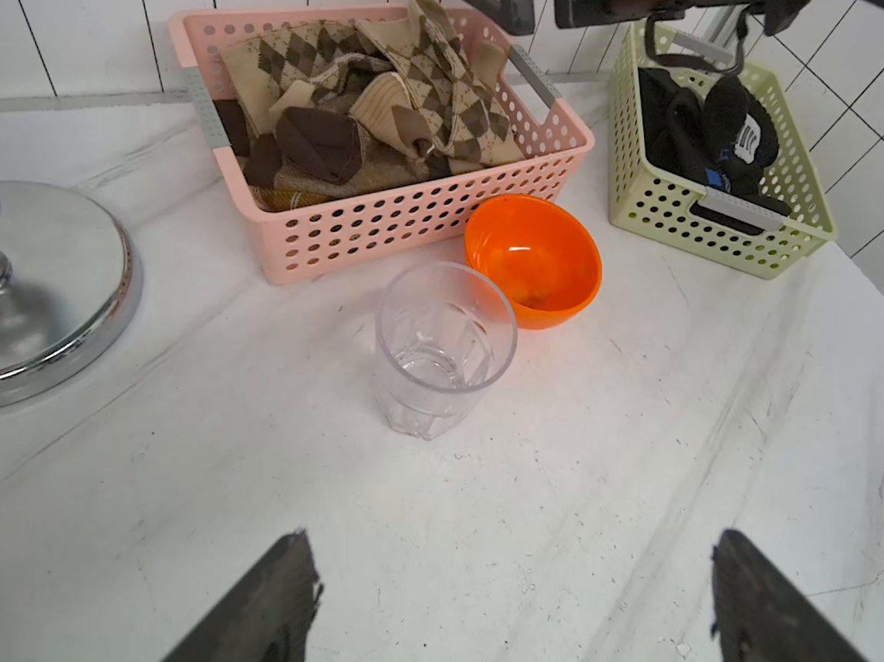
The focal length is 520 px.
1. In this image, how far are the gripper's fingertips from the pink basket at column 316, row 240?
Roughly 29.7 cm.
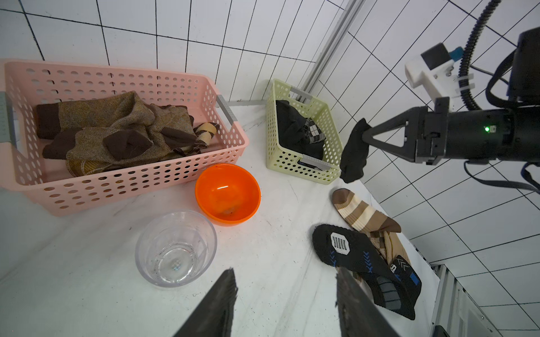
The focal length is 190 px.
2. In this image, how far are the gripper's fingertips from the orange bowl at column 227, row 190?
Roughly 28.9 cm.
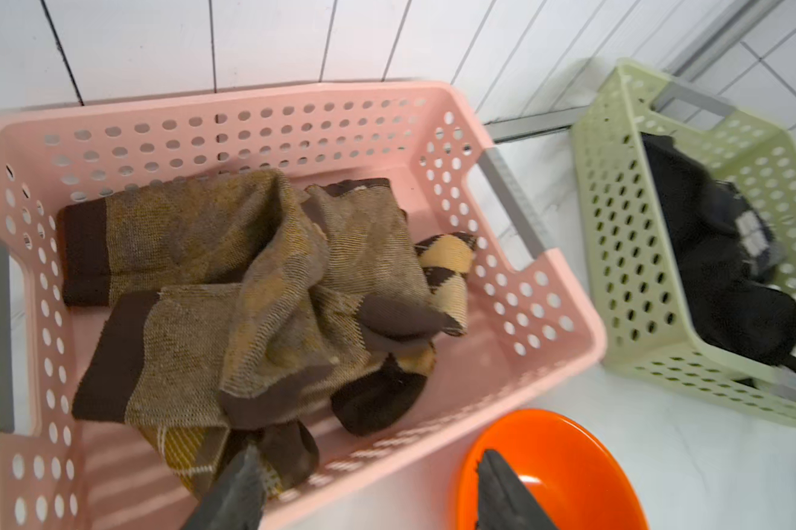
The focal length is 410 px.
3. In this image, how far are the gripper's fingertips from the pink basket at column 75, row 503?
Roughly 17.1 cm.
